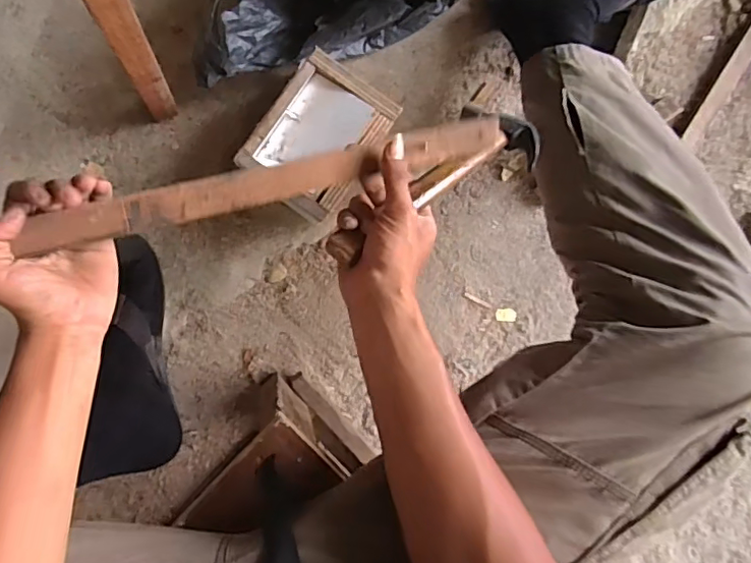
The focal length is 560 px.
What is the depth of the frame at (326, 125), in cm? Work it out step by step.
Edge pixels: (367, 84), (281, 203)
Physical size ≈ 16.5 cm
Size in the image = √((367 − 281)² + (203 − 84)²) = 147 px
Depth = focal length × physical size ÷ size in the image = 560 × 16.5 ÷ 147 = 62.9 cm
